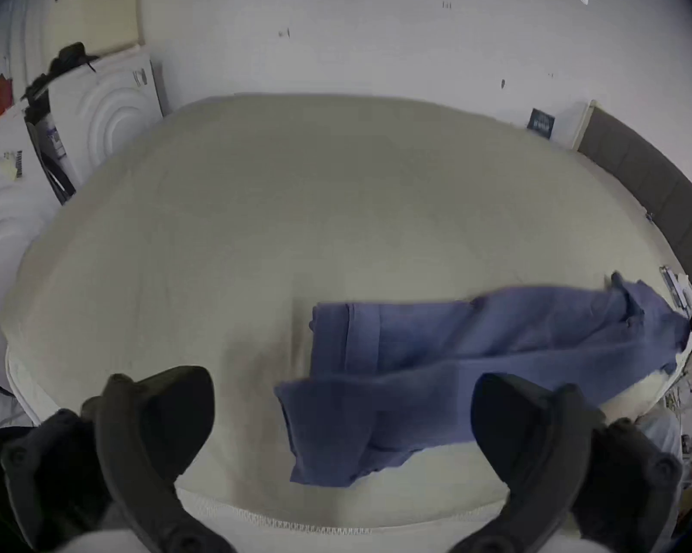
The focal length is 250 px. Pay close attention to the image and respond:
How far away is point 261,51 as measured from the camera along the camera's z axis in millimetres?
674

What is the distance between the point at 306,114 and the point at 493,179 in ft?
1.650

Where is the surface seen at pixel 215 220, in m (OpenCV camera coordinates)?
(-0.173, -0.072, 0.288)

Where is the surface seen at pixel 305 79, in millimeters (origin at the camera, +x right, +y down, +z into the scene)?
(-171, -824, 791)

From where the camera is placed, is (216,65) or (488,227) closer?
(488,227)

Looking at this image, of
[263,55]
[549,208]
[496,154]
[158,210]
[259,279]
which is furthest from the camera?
[263,55]

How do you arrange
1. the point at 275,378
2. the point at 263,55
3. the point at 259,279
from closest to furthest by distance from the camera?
the point at 275,378
the point at 259,279
the point at 263,55

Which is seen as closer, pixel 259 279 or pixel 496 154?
pixel 259 279

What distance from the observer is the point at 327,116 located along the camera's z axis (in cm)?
55.3

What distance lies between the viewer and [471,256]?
0.879 feet

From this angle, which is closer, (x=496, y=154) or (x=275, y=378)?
(x=275, y=378)

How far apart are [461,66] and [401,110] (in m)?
0.475

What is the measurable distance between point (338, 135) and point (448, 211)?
11.70 inches

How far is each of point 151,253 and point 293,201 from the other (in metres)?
0.205

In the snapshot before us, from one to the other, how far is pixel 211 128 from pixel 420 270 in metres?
0.638

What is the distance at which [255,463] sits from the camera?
0.141 m

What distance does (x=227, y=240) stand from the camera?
0.268 meters

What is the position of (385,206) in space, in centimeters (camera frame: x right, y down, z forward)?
(5.3, -9.3, 31.3)

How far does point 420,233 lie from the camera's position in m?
0.285

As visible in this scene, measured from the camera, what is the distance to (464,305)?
0.213m

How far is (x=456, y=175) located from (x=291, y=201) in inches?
11.58

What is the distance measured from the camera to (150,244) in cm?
25.9

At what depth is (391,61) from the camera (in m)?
0.725
